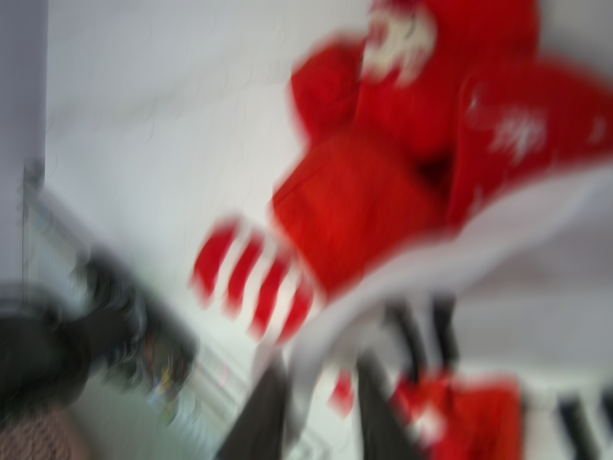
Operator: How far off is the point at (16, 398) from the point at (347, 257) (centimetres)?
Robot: 29
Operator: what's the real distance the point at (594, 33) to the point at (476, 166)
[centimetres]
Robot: 9
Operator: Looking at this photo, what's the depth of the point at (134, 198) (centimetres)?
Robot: 31
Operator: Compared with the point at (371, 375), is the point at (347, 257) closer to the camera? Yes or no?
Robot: No
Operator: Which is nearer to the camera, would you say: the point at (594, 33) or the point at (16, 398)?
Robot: point at (594, 33)
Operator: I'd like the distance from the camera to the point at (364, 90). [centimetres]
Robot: 15
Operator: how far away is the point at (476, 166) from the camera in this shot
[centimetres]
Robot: 11
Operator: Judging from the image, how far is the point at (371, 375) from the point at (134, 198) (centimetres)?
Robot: 32
